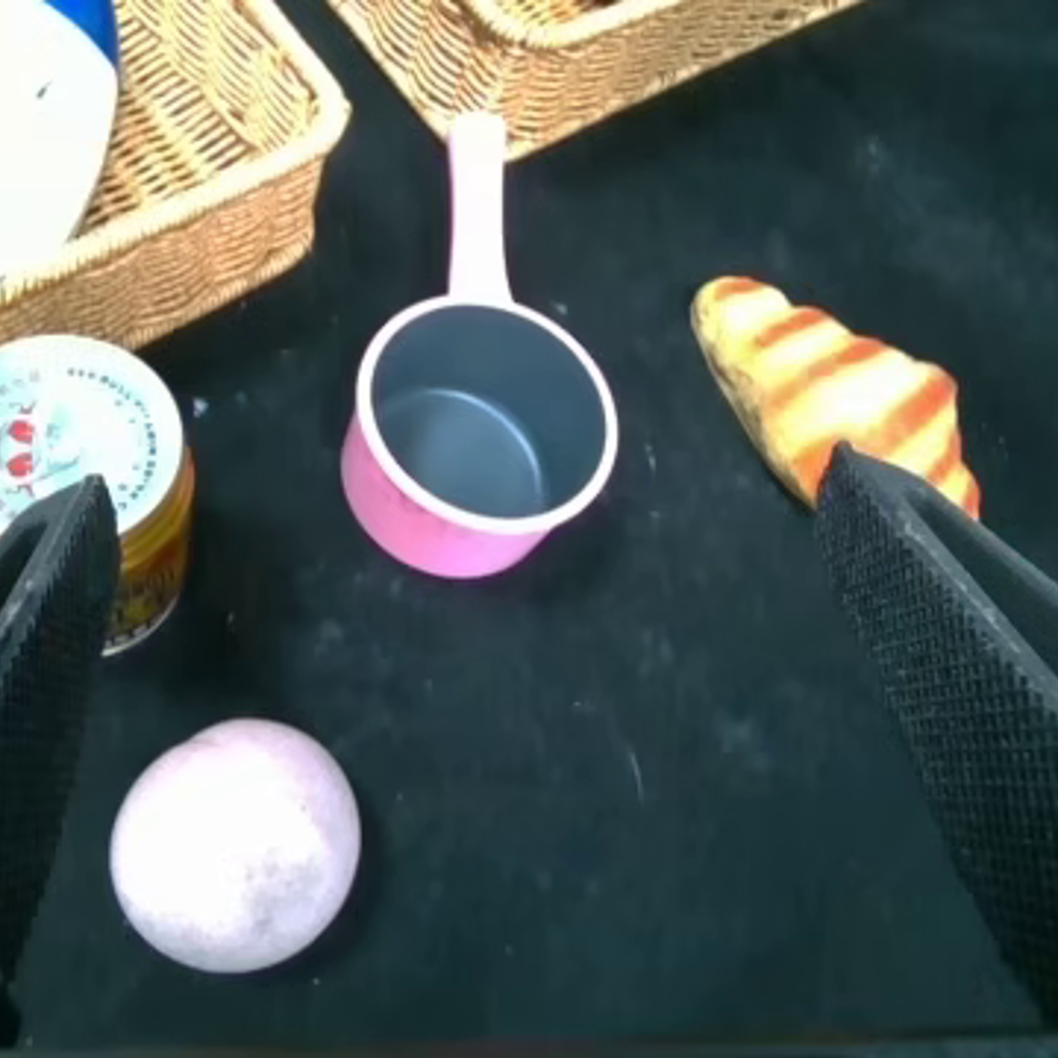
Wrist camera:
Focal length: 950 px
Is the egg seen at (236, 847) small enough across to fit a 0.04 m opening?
nope

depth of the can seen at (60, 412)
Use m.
approx. 0.242 m

